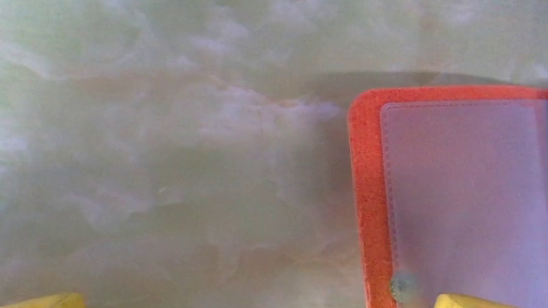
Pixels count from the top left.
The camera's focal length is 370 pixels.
Before grasping the card holder @ (x=460, y=231), what lateral and vertical alignment move is needed? -> 6.2 centimetres to the right; 0.3 centimetres up
Would a 4.4 centimetres advance of the TCP along its approach vector fall short of the card holder @ (x=460, y=231)? True or false? -> false
